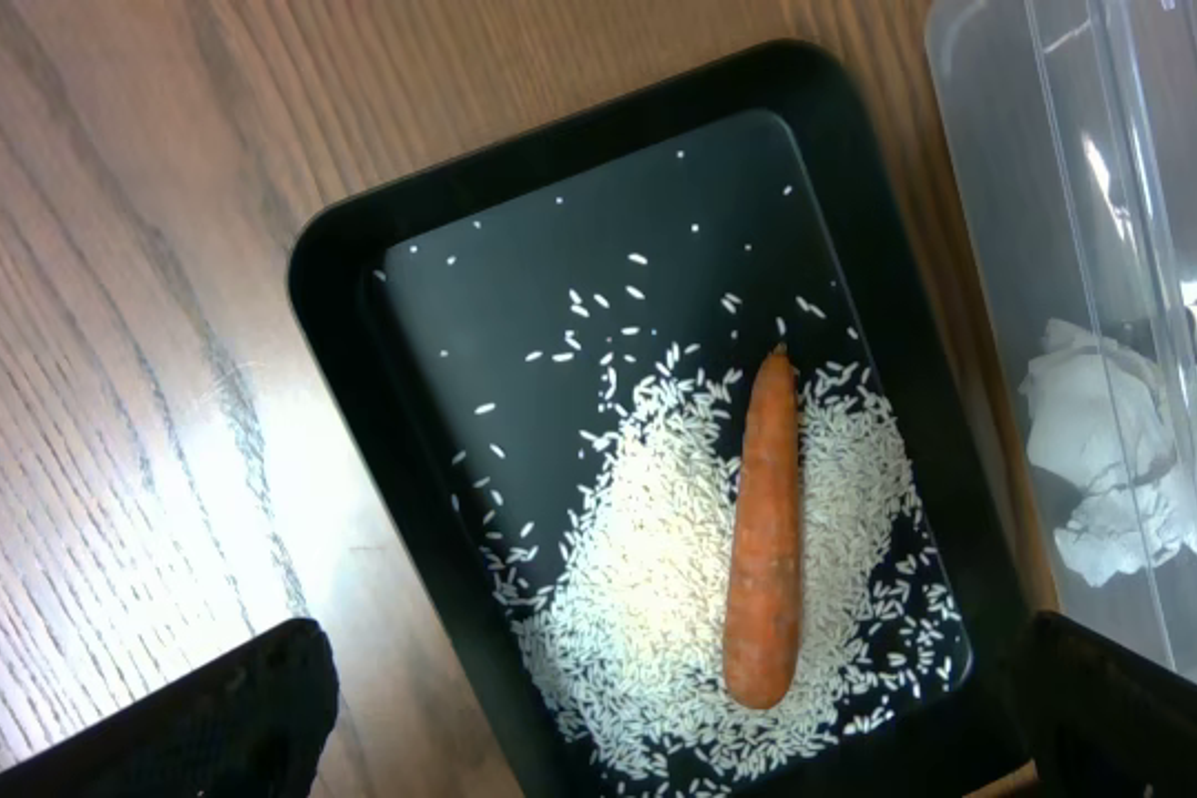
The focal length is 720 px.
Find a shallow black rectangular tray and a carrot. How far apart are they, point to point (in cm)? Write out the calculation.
Shallow black rectangular tray: at (772, 103), depth ≈ 25.7 cm
Carrot: at (765, 557), depth ≈ 25.6 cm
Gap in the image plane ≈ 16.2 cm
Depth gap = 25.7 - 25.6 = 0.1 cm
Distance = √(gap in the image plane² + depth gap²) = √(16.2² + 0.1²) = 16.2 cm
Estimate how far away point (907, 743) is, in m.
0.29
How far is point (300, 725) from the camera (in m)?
0.09
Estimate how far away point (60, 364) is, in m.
0.24
